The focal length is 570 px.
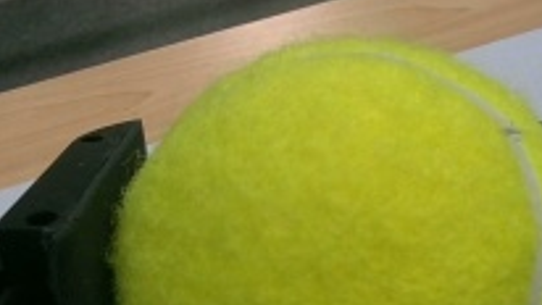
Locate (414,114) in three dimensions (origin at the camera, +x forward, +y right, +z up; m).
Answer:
(0.075, 0.019, 0.005)

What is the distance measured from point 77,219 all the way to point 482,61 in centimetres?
31.6

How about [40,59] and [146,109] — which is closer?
[146,109]

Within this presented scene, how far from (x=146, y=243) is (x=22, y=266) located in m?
0.017

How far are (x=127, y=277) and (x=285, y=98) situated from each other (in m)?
0.035

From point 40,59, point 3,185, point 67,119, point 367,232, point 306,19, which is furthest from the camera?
point 40,59

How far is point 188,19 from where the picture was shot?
1.449 m

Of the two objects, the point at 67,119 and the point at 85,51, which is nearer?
the point at 67,119

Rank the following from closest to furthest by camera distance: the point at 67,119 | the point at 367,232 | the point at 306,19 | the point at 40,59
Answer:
the point at 367,232, the point at 67,119, the point at 306,19, the point at 40,59

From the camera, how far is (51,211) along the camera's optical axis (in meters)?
0.082

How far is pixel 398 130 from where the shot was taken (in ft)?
0.241

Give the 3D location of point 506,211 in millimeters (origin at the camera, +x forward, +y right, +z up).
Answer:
(70, 30, -7)

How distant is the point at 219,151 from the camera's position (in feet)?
0.256

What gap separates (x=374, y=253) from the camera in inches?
2.66

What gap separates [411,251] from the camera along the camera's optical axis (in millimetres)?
67

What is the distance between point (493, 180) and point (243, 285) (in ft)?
0.113

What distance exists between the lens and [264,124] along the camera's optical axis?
0.077 m

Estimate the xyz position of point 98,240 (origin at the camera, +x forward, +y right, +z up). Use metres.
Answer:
(0.087, -0.026, -0.013)

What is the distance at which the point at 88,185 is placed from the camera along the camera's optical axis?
89 millimetres

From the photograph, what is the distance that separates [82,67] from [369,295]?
4.582 ft

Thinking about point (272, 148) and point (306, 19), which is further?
point (306, 19)

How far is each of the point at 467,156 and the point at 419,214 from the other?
0.011 meters

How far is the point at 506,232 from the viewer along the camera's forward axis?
6.9 centimetres
